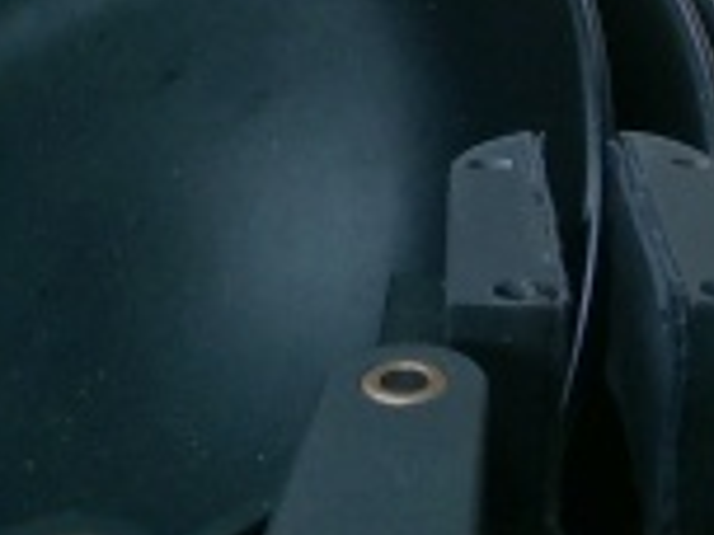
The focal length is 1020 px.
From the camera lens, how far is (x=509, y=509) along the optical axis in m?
0.083

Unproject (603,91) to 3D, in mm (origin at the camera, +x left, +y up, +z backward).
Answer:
(-26, 19, -105)

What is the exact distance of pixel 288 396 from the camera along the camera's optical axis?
164 mm

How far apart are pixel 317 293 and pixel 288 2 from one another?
0.199ft

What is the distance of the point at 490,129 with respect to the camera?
14.9 cm

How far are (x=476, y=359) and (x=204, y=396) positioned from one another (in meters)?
0.103

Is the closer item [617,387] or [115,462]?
[617,387]

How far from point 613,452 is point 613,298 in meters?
0.014

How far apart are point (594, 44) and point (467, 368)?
0.169 feet

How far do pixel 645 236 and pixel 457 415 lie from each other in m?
0.025

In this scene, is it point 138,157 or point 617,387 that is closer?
point 617,387

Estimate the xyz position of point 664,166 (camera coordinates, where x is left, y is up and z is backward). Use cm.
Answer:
(-2.8, 0.9, -9.1)

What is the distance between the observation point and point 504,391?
0.261 ft

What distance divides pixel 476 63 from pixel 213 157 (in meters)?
0.060

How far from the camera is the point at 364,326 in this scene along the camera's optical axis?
160 mm

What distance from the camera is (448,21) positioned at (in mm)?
164

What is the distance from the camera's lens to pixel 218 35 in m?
0.203

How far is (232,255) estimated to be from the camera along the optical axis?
7.20 inches

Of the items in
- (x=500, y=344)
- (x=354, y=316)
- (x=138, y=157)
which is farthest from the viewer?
(x=138, y=157)

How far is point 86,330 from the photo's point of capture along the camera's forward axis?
0.195 meters

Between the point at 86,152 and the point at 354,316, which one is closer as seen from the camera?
the point at 354,316

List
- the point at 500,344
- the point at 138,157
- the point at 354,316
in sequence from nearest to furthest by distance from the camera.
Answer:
the point at 500,344, the point at 354,316, the point at 138,157

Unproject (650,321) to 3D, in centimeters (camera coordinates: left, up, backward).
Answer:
(-2.3, -0.4, -7.9)
